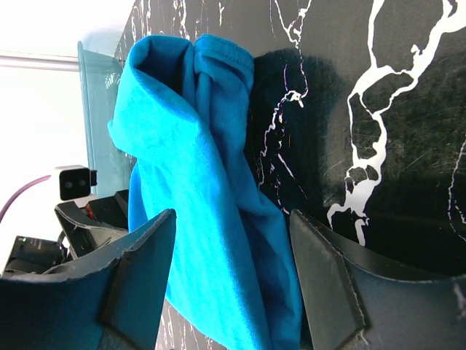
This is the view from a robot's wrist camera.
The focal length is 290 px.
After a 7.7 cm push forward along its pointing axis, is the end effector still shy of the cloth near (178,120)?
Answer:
no
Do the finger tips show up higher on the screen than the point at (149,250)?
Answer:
yes
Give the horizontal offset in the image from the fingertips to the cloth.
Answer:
2.8 cm to the left
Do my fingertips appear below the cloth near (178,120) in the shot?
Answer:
yes
